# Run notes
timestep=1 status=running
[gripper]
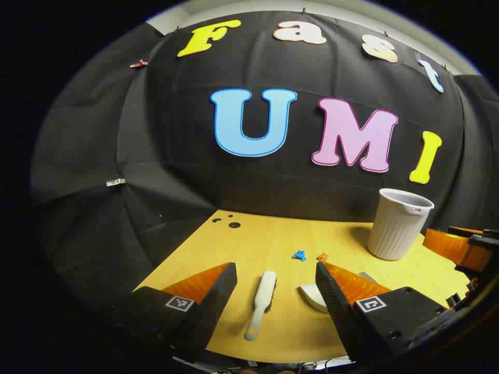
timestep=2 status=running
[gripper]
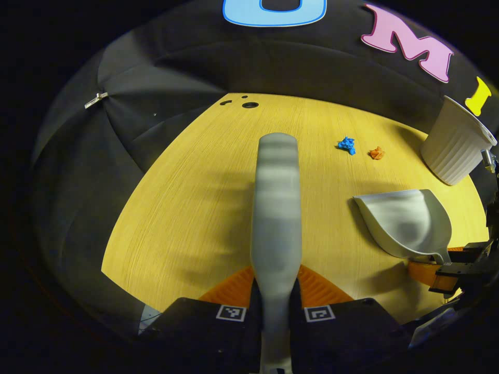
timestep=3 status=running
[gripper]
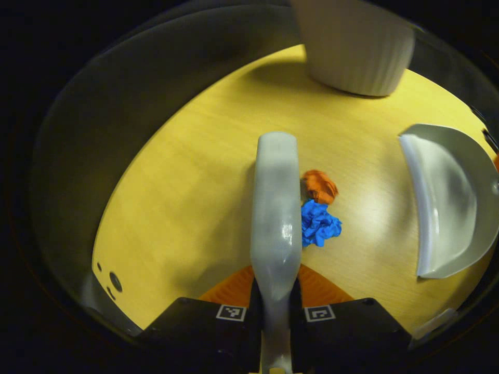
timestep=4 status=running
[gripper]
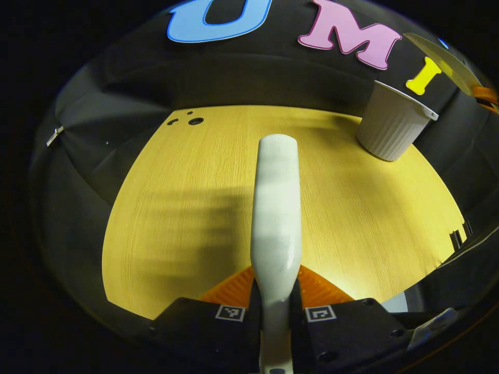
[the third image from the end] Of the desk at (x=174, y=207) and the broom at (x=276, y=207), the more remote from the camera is the desk.
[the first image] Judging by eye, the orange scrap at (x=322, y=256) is nineteen inches from the camera.
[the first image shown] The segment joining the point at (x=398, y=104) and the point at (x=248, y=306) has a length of thirty-eight inches.
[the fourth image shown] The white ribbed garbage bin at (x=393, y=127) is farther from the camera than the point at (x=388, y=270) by four inches.
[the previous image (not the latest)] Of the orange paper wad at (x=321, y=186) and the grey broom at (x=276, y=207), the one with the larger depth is the orange paper wad.
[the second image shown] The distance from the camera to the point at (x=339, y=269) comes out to seven inches.
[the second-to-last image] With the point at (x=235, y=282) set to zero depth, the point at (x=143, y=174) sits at six inches.
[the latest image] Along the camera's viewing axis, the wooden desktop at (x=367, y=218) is nine inches out.
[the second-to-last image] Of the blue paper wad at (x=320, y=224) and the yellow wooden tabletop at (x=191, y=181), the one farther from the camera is the yellow wooden tabletop.
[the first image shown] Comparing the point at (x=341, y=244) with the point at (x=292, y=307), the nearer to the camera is the point at (x=292, y=307).
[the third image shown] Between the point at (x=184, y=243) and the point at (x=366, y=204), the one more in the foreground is the point at (x=366, y=204).
